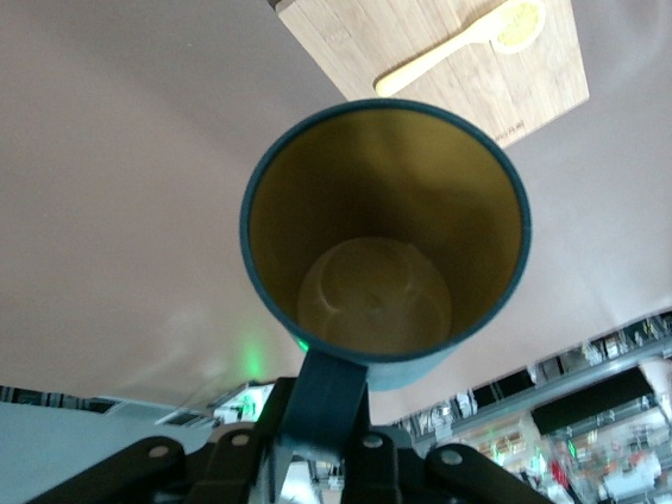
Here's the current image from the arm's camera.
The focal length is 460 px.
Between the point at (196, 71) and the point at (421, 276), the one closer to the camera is the point at (421, 276).
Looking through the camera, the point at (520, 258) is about 12.0 centimetres away.
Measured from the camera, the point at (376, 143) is 14.9 centimetres away.
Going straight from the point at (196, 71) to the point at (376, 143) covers 35.9 centimetres.
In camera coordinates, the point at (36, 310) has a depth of 68.6 centimetres.
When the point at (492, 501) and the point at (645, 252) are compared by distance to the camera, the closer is the point at (492, 501).
